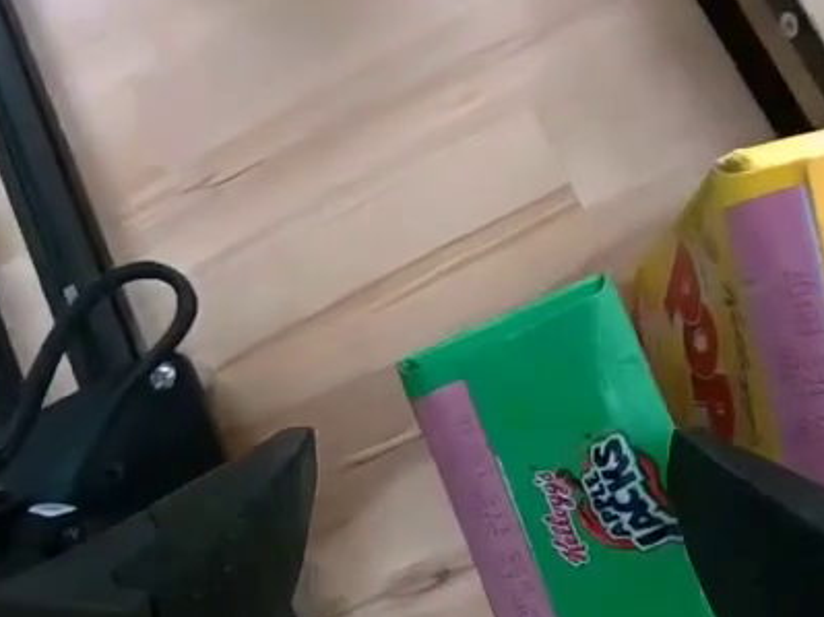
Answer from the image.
Q: Hey, can you tell whether the gripper is left or right of the yellow box at (x=822, y=316) in this picture?
A: right
B: left
A: B
Q: is the gripper's straight-ahead path within 20 millimetres of the green box at (x=544, y=419)?
A: Yes
B: No
A: A
Q: Taking the green box at (x=544, y=419) as the starting point, is the yellow box at (x=822, y=316) up or down in the frame?
A: down
B: up
A: B
